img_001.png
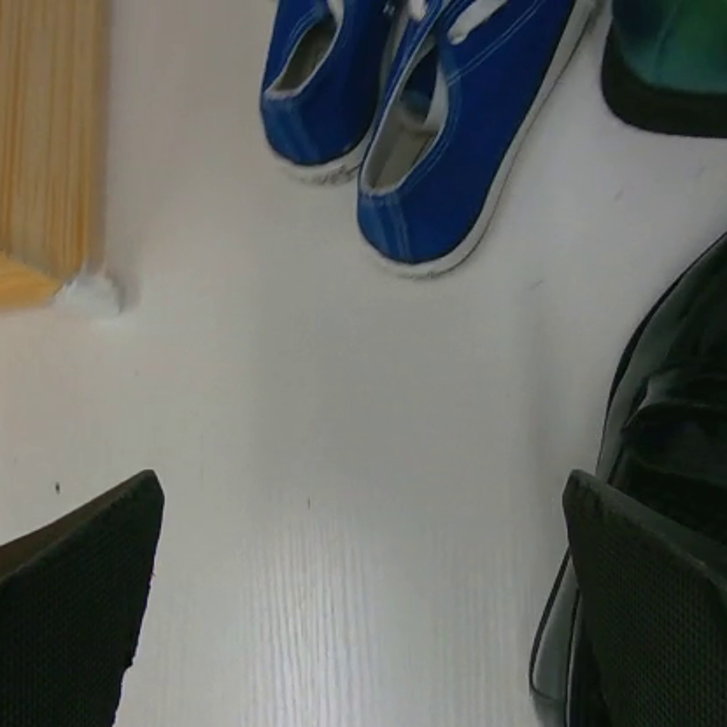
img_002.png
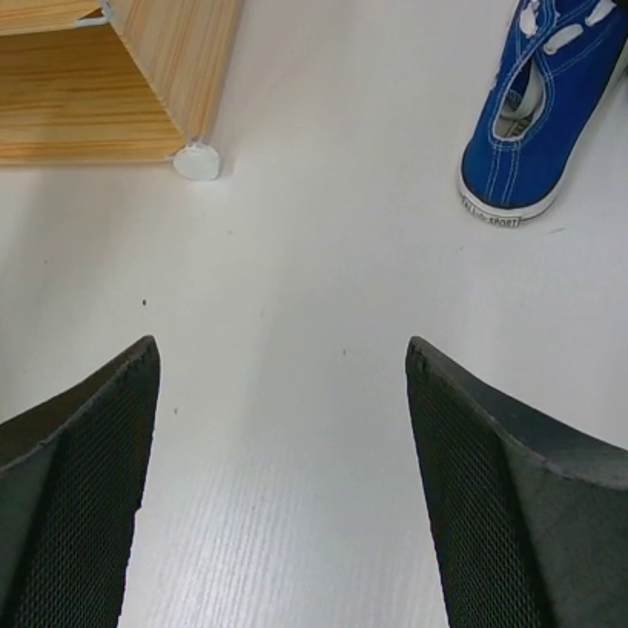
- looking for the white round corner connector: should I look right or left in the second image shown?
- left
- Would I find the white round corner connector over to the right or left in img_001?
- left
